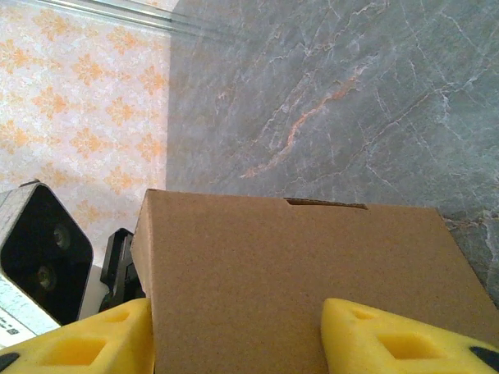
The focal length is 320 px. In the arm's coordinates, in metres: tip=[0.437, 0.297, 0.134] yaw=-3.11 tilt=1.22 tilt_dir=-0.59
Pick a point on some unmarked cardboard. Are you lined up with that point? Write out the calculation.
Unmarked cardboard: pixel (239, 272)
Spot straight below the gripper: (475, 286)
Offset right in the picture ≈ 0.003 m
Offset up in the picture ≈ 0.013 m
Picture right, in the arm's axes = (cos(yaw), sin(yaw)) = (cos(-3.11), sin(-3.11)) = (-1.000, -0.032)
Picture up, in the arm's axes = (-sin(yaw), cos(yaw)) = (0.032, -1.000)
Move = offset right × picture right + offset up × picture up = 0.003 × (-1.000, -0.032) + 0.013 × (0.032, -1.000) = (-0.003, -0.013) m
New position = tip + move = (0.437, 0.297) + (-0.003, -0.013) = (0.434, 0.284) m
Distance to move = √((-0.003)² + (-0.013)²) = 0.013 m
Lined up (within 0.02 m)? 0.013 < 0.02, so yes
